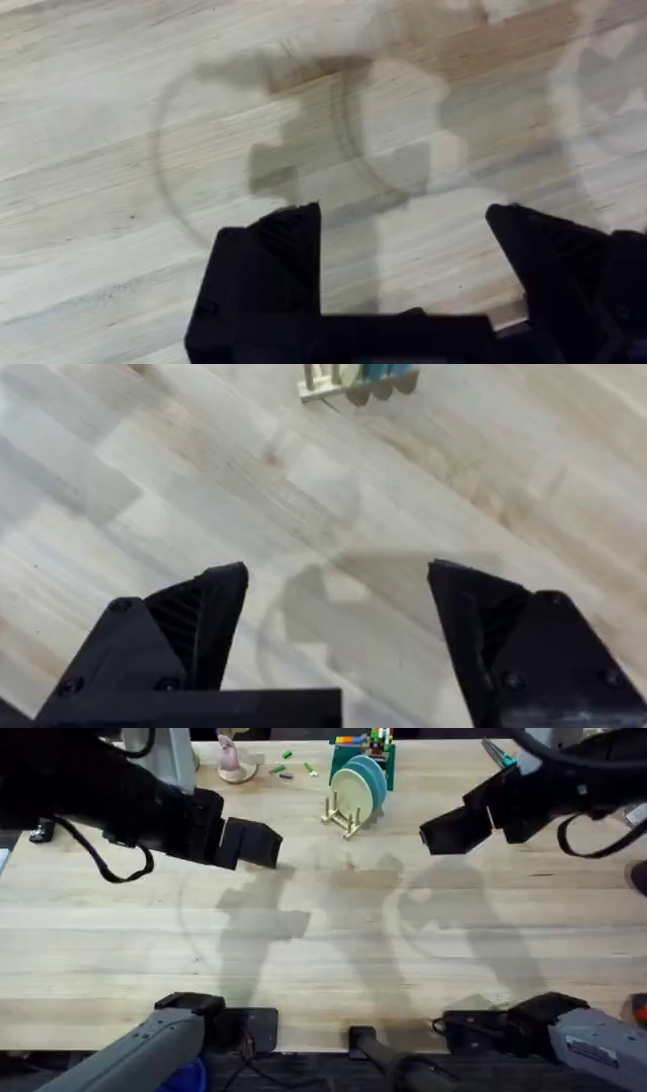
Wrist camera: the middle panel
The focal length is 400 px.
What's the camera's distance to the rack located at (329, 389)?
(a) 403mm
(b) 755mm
a
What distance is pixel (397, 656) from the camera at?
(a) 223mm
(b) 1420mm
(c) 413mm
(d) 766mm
c
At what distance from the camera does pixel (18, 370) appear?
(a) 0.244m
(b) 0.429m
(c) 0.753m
b
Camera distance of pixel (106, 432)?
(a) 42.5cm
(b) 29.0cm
a
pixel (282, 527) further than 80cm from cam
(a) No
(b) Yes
a
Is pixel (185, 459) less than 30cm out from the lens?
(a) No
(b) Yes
a
